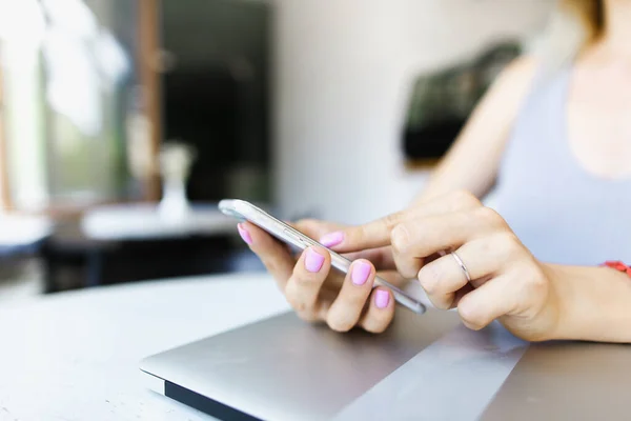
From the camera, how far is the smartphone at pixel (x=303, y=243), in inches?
Around 15.6 inches.
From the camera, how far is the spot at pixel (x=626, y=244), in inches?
Around 22.3 inches.
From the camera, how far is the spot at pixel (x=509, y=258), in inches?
Around 14.6 inches.
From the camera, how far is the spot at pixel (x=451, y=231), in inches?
Around 14.9 inches.
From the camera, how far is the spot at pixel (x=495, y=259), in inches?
Around 14.6 inches.
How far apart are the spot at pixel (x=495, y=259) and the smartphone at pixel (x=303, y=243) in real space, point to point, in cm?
Straight line: 11.0 centimeters.
